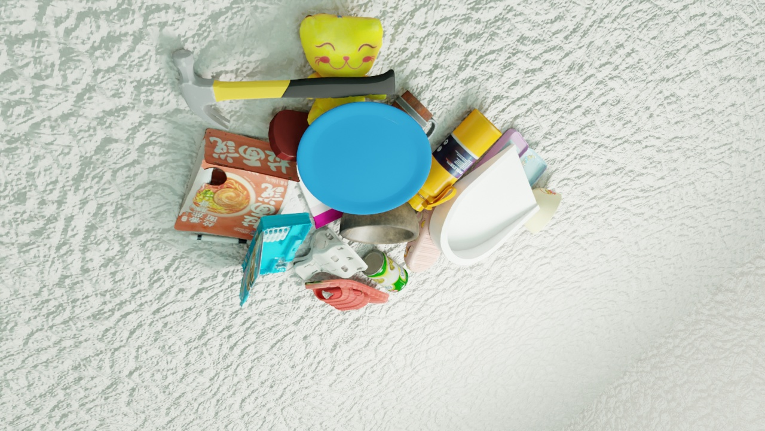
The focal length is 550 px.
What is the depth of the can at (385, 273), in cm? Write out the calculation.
Edges: (364, 255), (403, 287)
Actual size across the view ≈ 11.9 cm
Size in pixels = √((403 − 364)² + (287 − 255)²) = 50 px
Depth = focal length × actual size ÷ size in pixels = 550 × 11.9 ÷ 50 = 130.9 cm
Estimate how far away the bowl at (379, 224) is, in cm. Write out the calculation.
Edges: (339, 233), (419, 220)
Actual size across the view ≈ 16.4 cm
Size in pixels = √((419 − 339)² + (233 − 220)²) = 81 px
Depth = focal length × actual size ÷ size in pixels = 550 × 16.4 ÷ 81 = 111.4 cm
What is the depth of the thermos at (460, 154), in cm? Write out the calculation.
Edges: (487, 118), (414, 209)
Actual size across the view ≈ 23.8 cm
Size in pixels = √((487 − 414)² + (209 − 118)²) = 117 px
Depth = focal length × actual size ÷ size in pixels = 550 × 23.8 ÷ 117 = 111.9 cm
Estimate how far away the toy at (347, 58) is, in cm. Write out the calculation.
Edges: (309, 15), (309, 124)
Actual size across the view ≈ 17.6 cm
Size in pixels = 124 − 15 = 109 px
Depth = focal length × actual size ÷ size in pixels = 550 × 17.6 ÷ 109 = 88.8 cm
